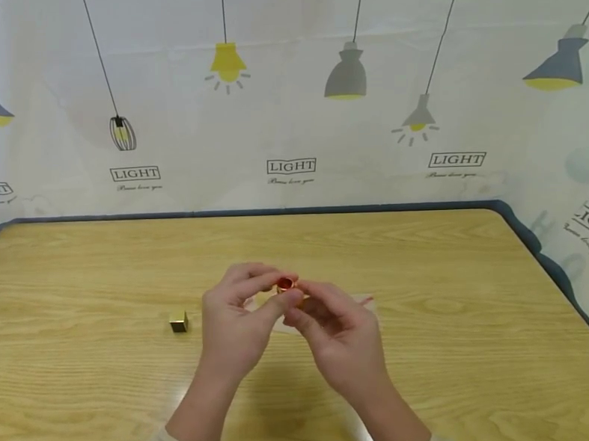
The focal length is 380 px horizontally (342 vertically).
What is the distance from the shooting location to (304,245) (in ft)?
2.294

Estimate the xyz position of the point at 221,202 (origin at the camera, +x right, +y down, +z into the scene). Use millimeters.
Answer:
(-146, -39, 736)

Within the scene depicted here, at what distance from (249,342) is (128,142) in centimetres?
46.6

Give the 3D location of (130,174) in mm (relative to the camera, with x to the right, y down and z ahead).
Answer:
(-307, -97, 665)

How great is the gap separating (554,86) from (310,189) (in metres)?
0.403

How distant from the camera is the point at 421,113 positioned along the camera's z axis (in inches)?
26.04

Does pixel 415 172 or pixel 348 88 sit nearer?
pixel 348 88

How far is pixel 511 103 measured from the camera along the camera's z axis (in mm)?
666

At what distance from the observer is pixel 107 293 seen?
59.3 cm

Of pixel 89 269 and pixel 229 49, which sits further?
pixel 89 269

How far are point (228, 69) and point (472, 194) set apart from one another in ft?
1.741

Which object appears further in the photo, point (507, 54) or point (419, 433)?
point (507, 54)

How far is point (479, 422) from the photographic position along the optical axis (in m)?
0.499

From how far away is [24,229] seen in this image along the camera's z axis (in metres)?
0.696

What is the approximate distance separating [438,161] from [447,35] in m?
0.236

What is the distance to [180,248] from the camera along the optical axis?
2.234ft

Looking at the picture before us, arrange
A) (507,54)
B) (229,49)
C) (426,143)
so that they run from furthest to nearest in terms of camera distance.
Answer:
(426,143), (507,54), (229,49)

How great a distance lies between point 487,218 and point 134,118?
0.677 metres

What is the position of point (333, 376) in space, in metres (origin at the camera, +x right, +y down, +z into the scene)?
(0.035, 0.163, 0.370)

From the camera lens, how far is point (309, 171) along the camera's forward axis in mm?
720

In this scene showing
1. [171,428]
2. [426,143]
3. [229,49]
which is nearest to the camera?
[171,428]

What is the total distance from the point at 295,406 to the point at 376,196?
45.0 cm

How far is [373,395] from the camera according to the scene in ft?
1.176
